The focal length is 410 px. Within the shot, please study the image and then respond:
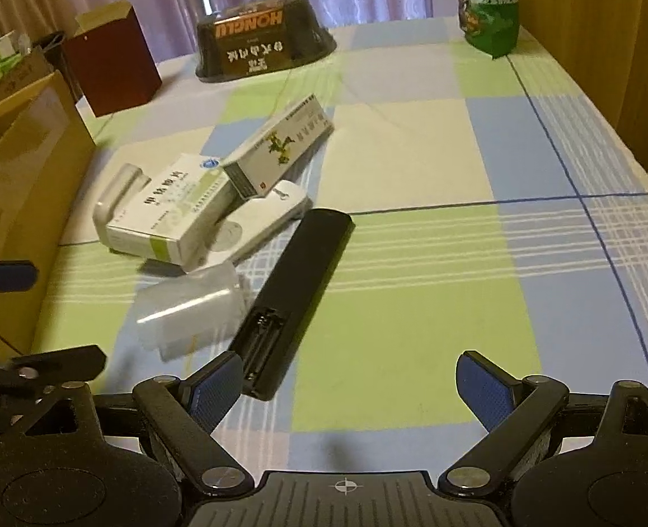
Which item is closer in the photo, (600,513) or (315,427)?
(600,513)

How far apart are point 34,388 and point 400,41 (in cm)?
60.6

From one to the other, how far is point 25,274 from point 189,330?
11.3 cm

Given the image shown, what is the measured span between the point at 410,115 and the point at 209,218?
0.762 feet

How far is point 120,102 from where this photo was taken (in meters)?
0.562

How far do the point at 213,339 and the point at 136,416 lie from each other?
0.199 metres

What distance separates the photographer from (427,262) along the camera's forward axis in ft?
0.941

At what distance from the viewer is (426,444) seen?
206 millimetres

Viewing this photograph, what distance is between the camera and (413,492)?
5.5cm

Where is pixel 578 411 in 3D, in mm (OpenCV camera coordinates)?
(57, 34, 77)

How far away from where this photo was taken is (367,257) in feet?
0.986

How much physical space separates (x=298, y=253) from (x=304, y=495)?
9.83 inches

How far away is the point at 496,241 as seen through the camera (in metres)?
0.287

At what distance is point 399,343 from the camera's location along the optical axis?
251 millimetres

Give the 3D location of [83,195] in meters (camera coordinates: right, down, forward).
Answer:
(-0.290, -0.080, 0.439)

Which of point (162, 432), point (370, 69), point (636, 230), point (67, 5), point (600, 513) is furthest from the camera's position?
point (67, 5)

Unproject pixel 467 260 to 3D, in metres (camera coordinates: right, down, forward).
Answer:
(0.100, -0.002, 0.281)

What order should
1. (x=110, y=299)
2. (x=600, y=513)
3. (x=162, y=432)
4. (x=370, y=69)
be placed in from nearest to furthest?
(x=600, y=513) → (x=162, y=432) → (x=110, y=299) → (x=370, y=69)

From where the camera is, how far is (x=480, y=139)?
36.7 cm

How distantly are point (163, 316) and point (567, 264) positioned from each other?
0.278 meters

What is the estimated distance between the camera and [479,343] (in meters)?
0.239

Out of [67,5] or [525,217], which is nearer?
[525,217]

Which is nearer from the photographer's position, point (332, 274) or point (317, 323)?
point (317, 323)
